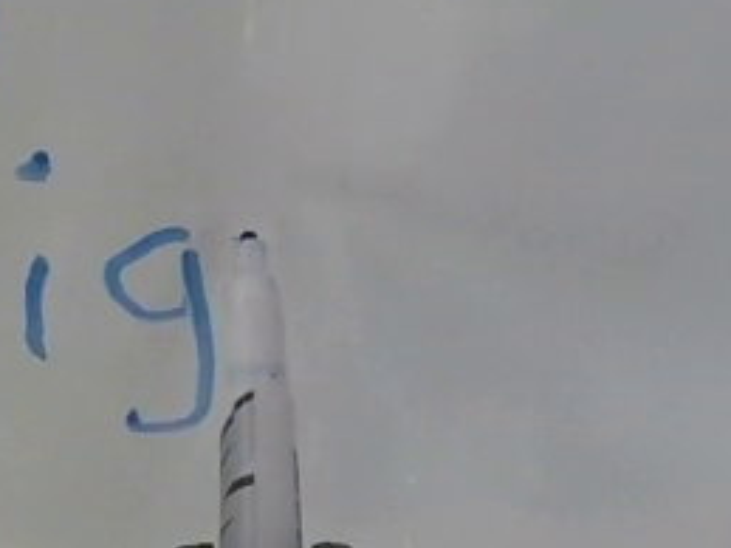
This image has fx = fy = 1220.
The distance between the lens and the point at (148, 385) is 23.3 cm.
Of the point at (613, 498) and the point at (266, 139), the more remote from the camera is the point at (613, 498).
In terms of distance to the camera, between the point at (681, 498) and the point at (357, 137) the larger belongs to the point at (681, 498).
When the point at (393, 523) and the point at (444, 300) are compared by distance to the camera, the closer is the point at (444, 300).
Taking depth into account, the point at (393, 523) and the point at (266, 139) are 10.1 cm apart.
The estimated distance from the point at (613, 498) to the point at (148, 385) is 10.2 cm.
